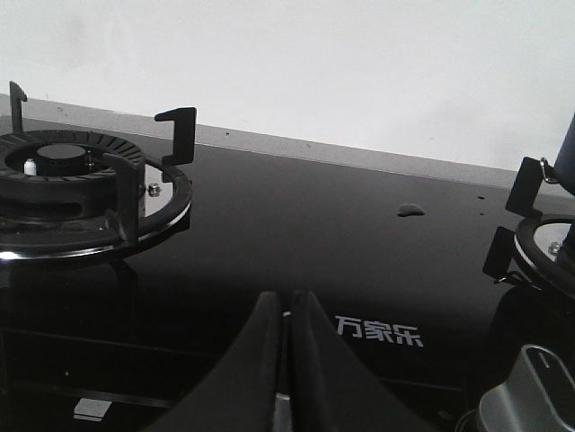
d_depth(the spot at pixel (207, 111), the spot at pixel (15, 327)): 34.2 cm
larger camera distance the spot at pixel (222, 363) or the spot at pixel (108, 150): The spot at pixel (108, 150)
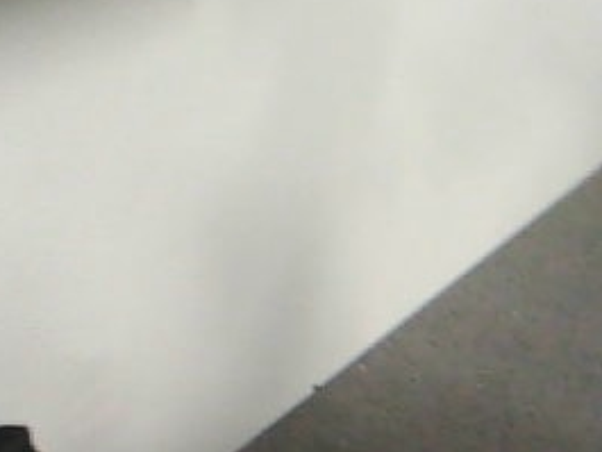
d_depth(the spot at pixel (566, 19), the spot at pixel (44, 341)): 24.3 cm
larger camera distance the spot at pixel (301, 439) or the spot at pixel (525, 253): The spot at pixel (525, 253)
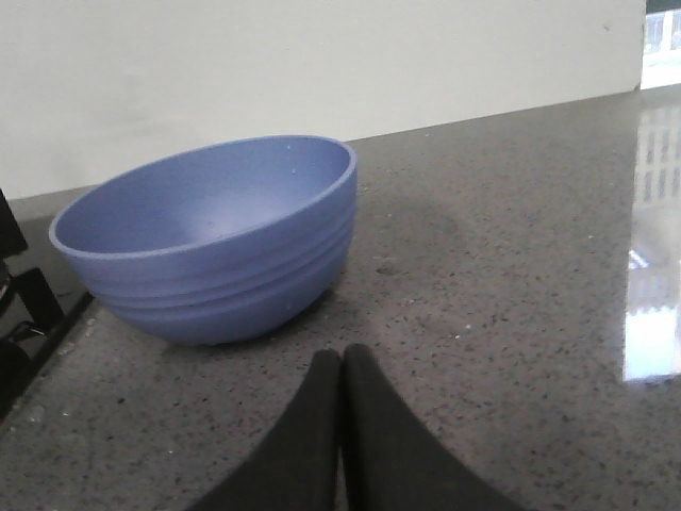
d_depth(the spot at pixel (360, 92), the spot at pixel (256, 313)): 32.7 cm
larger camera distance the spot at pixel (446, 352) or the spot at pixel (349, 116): The spot at pixel (349, 116)
